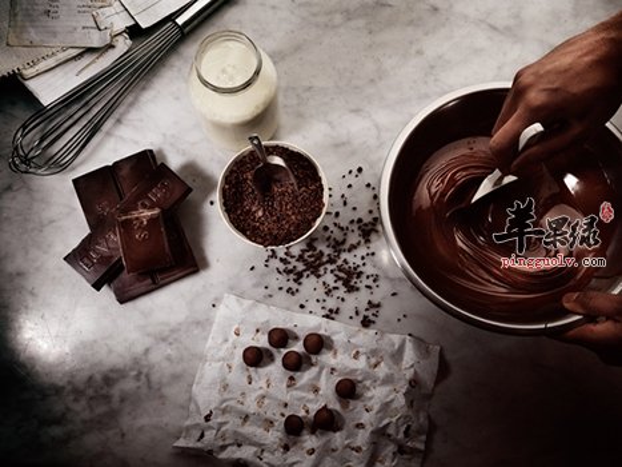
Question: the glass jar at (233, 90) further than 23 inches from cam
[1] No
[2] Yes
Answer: 2

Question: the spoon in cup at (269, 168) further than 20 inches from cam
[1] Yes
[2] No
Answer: 1

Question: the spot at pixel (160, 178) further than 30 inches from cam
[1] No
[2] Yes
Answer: 2

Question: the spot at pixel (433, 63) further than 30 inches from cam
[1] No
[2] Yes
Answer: 2

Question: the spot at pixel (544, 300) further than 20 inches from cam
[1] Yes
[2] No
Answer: 1

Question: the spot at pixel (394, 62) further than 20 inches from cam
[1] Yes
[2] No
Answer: 1

